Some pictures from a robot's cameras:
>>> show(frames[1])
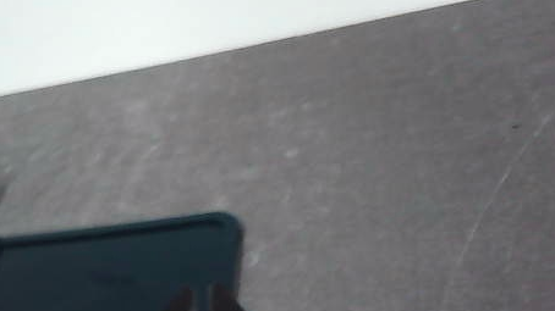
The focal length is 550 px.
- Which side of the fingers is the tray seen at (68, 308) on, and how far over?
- left: 9.9 cm
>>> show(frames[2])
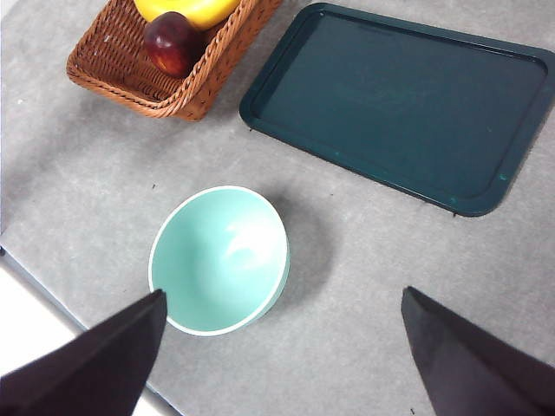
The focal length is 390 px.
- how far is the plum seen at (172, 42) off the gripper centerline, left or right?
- left: 11.7 cm
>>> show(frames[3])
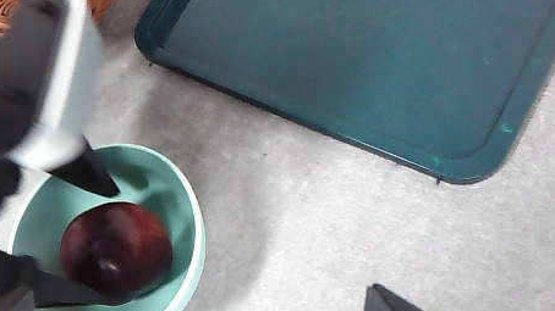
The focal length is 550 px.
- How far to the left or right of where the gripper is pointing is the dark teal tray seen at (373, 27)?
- right: 11.3 cm
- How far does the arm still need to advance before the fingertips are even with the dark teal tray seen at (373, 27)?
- 26.4 cm
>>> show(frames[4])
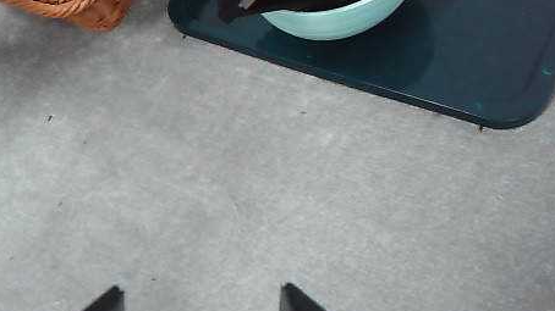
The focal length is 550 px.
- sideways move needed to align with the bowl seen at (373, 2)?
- right: 9.6 cm
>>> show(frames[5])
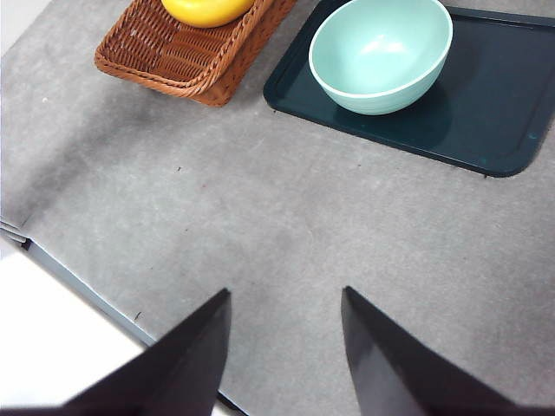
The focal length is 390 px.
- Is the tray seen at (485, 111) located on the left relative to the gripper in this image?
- no
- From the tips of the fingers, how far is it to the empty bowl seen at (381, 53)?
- 33.5 cm
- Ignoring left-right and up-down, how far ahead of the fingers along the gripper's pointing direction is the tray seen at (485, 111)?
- 23.7 cm
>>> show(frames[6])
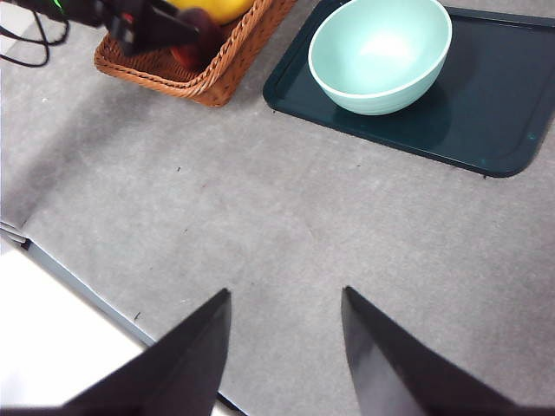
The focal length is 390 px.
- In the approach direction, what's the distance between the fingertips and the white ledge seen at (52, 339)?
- 21.4 cm
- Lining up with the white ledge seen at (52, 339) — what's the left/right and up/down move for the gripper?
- left: 23.2 cm; down: 19.4 cm
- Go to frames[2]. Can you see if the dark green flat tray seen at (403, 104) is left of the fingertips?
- no
